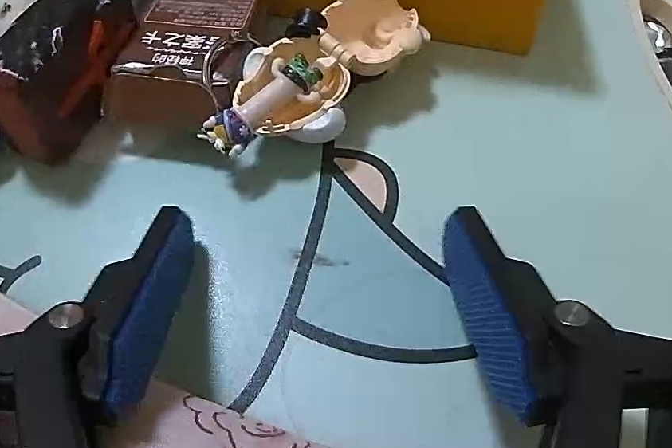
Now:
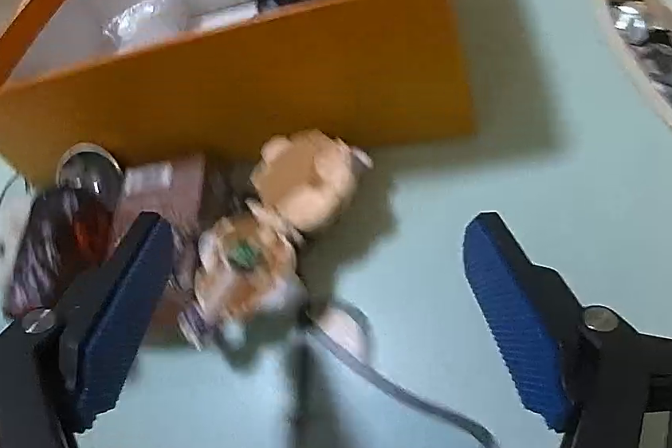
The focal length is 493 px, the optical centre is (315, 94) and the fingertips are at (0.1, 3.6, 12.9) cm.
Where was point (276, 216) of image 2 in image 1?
[339, 45]
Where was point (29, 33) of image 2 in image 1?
out of view
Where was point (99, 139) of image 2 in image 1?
out of view
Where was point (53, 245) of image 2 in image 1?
[62, 28]
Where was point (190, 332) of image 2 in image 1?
[218, 136]
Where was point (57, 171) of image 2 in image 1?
out of view
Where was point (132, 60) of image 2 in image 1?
out of view
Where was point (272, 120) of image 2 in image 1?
out of view
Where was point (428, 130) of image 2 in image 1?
[480, 35]
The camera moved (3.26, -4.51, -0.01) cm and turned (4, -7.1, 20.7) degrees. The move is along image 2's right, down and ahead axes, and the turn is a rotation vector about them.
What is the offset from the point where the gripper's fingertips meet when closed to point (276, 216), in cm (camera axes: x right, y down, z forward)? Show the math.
Match in image 1: (339, 45)
Lens distortion: small
With the camera's turn undone = (339, 45) rotated by (-4, 7.1, -20.7) degrees = (386, 62)
Disparity in y = 62 - 216 = -154 px
Pixels from centre = 62 - 94 = -32 px
Depth = (focal length · move down - pixels from centre · move ahead) / disparity = (493 · (-4.51) - (-32) · (-0.01)) / (-154) = (-2223.43 - 0.32) / (-154) = -2223.75 / (-154) = 14.4 cm
Right of the camera = (x - centre x) · depth / focal length = (276 - 315) · 14.4 / 493 = -1.1 cm
Down from the camera = (y - centre y) · depth / focal length = (216 - 94) · 14.4 / 493 = 3.6 cm
From the fingertips = (right, down, depth) - fingertips = (-1.1, 3.6, 14.4) - (0.1, 3.6, 12.9) = (-1.2, 0.0, 1.5) cm
Between the fingers? maybe
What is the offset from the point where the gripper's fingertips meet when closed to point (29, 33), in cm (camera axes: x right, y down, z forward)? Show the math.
Match in image 1: out of view, so can't triangulate
Depth by eye ≈ 25.0 cm
Right of the camera ≈ -16.6 cm
Down from the camera ≈ -3.5 cm
From the fingertips = (right, down, depth) - fingertips = (-16.6, -3.5, 25.0) - (0.1, 3.6, 12.9) = (-16.7, -7.1, 12.1) cm
Between the fingers? no
